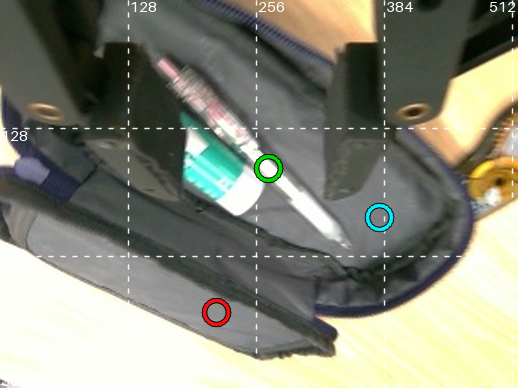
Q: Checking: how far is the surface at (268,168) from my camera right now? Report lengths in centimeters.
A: 18.7 cm
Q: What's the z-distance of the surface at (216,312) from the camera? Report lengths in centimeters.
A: 21.8 cm
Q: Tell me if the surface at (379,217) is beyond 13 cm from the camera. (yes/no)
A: Yes
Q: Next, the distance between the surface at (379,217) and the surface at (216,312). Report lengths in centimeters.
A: 11.5 cm
